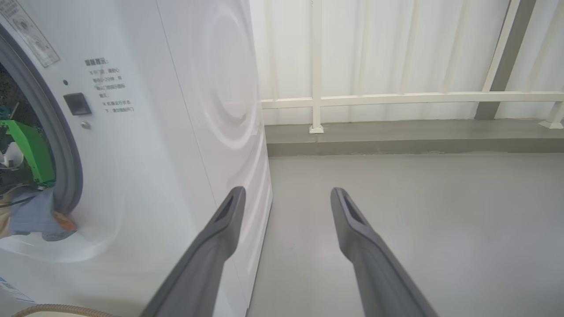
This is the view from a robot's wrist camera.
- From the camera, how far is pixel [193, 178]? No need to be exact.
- About 26cm
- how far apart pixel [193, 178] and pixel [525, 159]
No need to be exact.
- About 137cm
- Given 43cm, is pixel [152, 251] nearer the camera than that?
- Yes
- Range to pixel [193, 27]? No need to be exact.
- About 26cm
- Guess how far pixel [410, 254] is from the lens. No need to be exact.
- About 58cm
